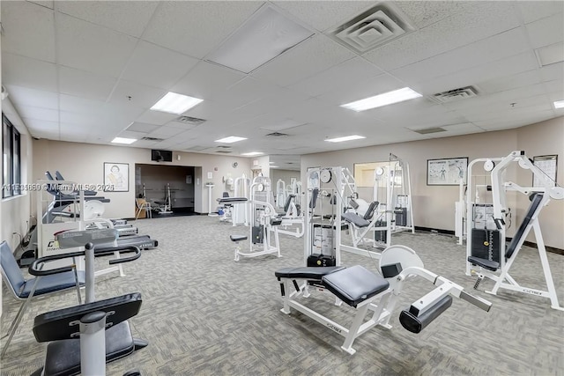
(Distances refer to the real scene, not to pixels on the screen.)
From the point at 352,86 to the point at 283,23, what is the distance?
5.10ft

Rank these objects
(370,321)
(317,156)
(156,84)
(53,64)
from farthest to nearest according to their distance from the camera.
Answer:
(317,156) > (156,84) > (53,64) > (370,321)

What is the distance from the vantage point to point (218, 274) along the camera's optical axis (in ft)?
12.4

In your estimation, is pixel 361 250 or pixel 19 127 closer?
pixel 361 250

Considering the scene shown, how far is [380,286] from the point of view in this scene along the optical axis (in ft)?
6.59

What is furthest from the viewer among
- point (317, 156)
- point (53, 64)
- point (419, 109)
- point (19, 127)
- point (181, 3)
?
point (317, 156)

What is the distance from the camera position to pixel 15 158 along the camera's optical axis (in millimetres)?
5359

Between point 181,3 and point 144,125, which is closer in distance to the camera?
point 181,3

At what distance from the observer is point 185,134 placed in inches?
261

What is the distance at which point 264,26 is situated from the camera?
2137 mm

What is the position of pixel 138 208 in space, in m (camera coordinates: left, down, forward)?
(5.24, 0.74, 9.57)

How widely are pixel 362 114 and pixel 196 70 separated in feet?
9.62

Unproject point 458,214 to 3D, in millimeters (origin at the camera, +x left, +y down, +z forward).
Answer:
(-3990, 597, 5910)

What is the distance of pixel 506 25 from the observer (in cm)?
207

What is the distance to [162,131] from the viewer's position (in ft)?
20.7

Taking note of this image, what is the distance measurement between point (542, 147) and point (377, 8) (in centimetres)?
541

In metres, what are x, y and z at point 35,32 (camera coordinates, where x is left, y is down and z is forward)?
(2.04, -1.29, 2.17)

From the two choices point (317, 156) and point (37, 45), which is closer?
point (37, 45)

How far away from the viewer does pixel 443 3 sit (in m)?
1.84

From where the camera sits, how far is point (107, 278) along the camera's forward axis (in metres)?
3.58

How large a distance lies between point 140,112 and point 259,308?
390 centimetres

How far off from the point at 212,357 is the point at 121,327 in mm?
731

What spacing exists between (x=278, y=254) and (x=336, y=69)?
3.16 metres
